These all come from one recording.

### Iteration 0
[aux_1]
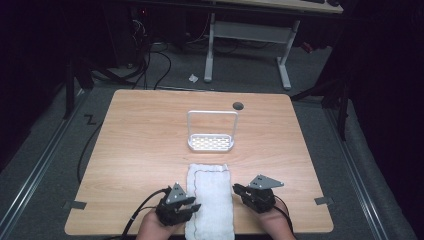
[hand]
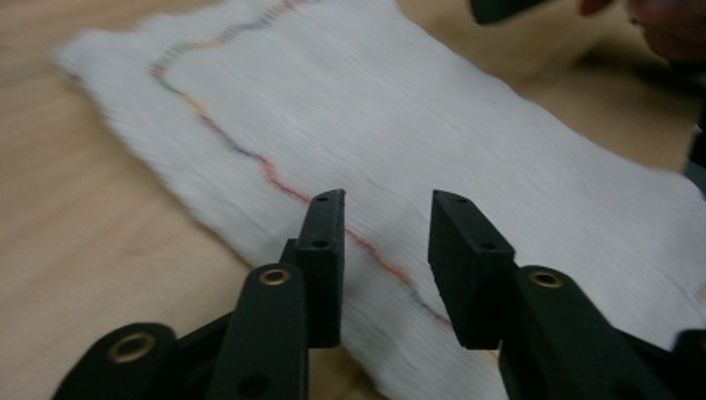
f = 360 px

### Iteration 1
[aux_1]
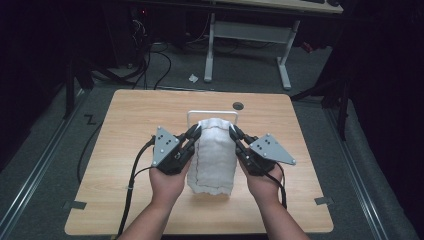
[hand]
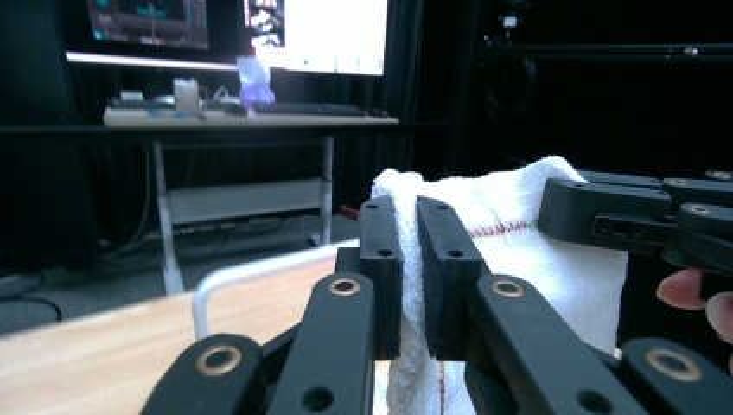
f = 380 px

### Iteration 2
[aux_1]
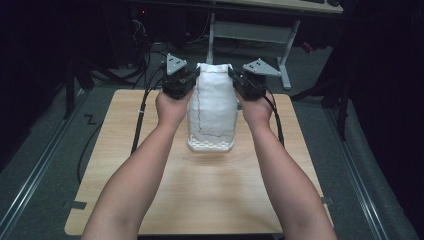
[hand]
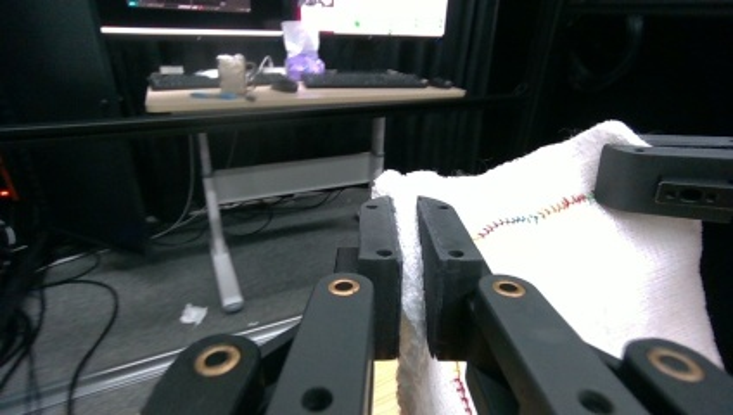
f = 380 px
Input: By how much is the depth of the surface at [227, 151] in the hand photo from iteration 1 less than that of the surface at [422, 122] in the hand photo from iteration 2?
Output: 31.5 cm.
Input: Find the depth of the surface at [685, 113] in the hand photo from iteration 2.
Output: 103.0 cm.
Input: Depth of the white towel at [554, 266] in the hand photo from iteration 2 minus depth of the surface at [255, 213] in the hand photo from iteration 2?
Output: -185.1 cm.
